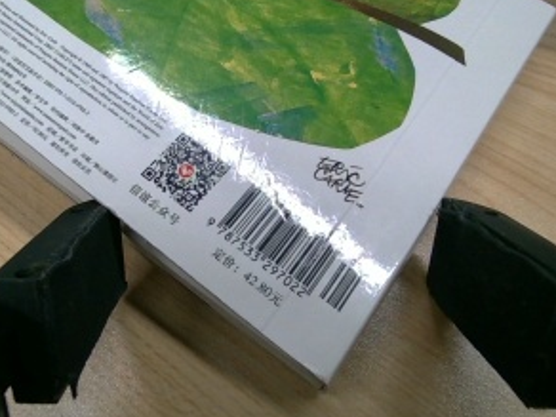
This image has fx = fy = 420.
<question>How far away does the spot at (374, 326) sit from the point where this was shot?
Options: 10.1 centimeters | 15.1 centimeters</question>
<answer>10.1 centimeters</answer>
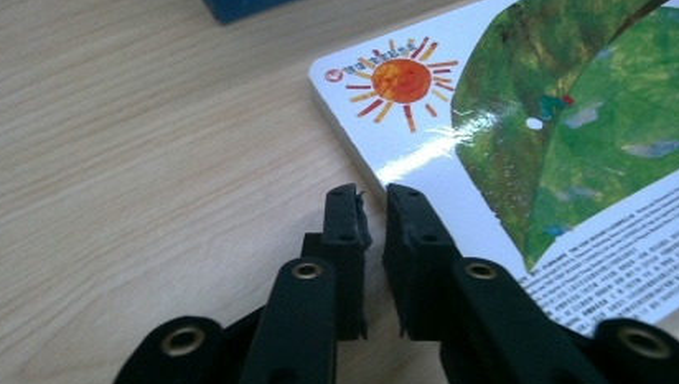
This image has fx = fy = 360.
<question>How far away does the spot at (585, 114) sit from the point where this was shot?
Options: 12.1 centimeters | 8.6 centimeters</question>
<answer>12.1 centimeters</answer>
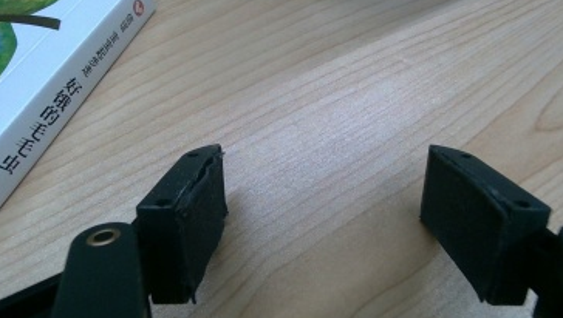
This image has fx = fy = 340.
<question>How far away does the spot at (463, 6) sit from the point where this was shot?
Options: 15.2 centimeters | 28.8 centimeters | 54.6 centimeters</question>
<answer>15.2 centimeters</answer>
